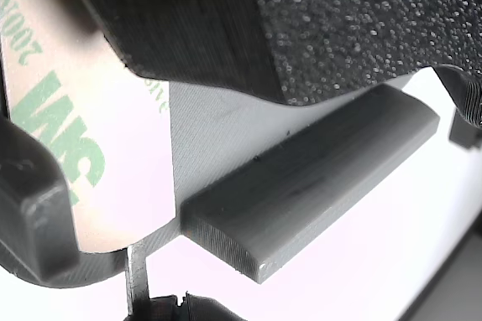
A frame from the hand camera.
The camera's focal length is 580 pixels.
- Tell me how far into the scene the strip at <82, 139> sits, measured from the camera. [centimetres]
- 8.8cm
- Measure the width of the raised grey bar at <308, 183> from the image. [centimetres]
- 2.3cm
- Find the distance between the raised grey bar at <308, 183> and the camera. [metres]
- 0.129m
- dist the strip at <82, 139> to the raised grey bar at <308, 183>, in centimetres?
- 5.8cm
